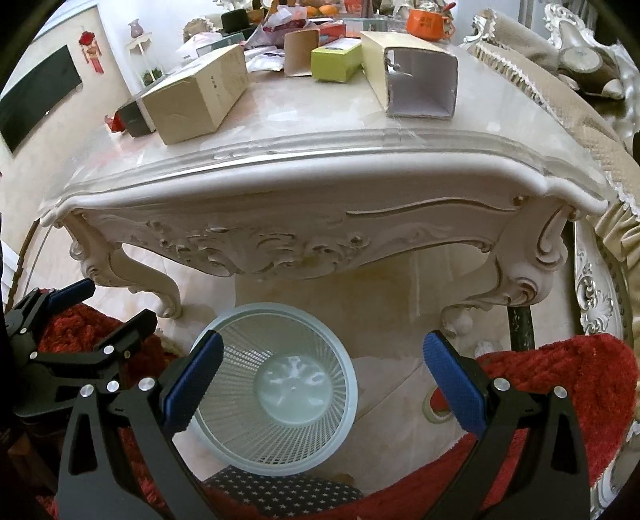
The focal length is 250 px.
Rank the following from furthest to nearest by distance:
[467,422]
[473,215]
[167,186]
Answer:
[473,215]
[167,186]
[467,422]

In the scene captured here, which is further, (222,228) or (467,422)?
(222,228)

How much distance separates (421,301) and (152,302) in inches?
30.43

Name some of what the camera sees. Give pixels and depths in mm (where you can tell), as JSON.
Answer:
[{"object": "green box", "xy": [335, 59], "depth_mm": 146}, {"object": "pale blue mesh wastebasket", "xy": [275, 388]}, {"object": "tan carton", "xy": [197, 101], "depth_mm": 113}, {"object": "carved white table", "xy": [320, 148], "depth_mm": 124}, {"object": "ornate sofa", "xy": [593, 72]}, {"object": "open-ended cream carton", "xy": [412, 76], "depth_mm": 103}]

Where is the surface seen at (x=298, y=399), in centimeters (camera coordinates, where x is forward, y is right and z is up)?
(45.5, -5.4, -28.1)

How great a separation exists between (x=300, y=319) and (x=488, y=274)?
10.91 inches

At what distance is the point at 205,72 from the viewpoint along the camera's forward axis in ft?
0.344

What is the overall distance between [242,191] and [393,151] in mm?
92

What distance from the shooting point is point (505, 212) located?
198 mm

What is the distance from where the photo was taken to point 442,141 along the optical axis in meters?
0.122

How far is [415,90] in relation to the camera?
111 mm

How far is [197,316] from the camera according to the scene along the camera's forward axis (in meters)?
0.591

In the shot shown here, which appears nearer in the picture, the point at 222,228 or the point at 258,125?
the point at 258,125

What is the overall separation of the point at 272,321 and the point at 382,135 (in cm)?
33.4

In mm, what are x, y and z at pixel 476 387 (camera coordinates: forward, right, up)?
(63, 51, -41)

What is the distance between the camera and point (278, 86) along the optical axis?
172mm

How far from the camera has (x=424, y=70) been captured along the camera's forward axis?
0.323ft

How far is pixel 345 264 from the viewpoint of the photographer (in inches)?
11.09
